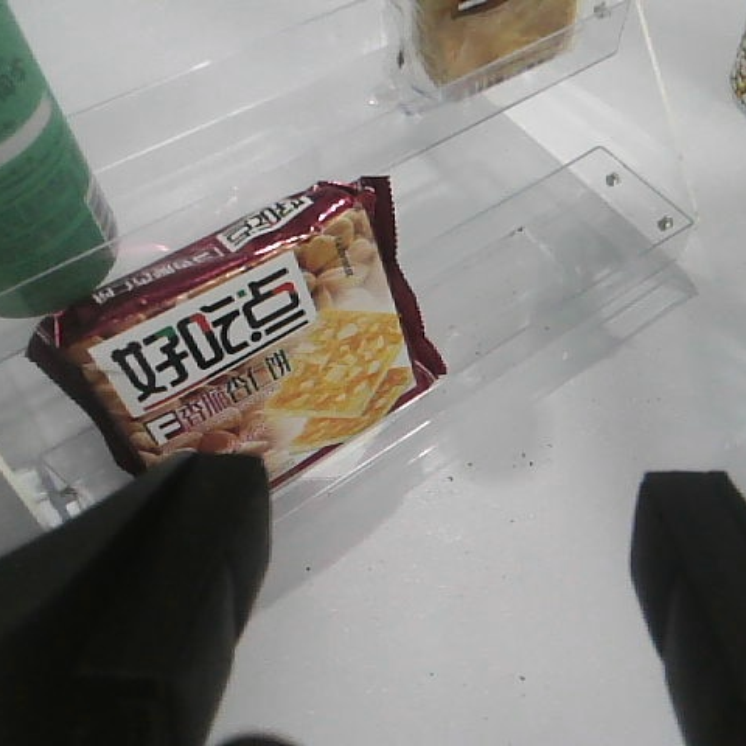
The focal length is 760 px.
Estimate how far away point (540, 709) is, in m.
0.321
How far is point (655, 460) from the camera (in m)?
0.385
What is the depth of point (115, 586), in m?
0.082
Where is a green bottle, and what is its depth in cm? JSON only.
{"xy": [39, 221], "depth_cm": 26.8}
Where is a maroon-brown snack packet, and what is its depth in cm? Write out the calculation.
Location: (268, 341)
Edge pixels: (101, 429), (405, 279)
Span in pixels = sqrt((405 - 101)**2 + (429 - 279)**2) = 339 px
Physical span ~ 13.6 cm
Distance = focal length * physical span / span in pixels = 760 * 13.6 / 339 = 30.5 cm
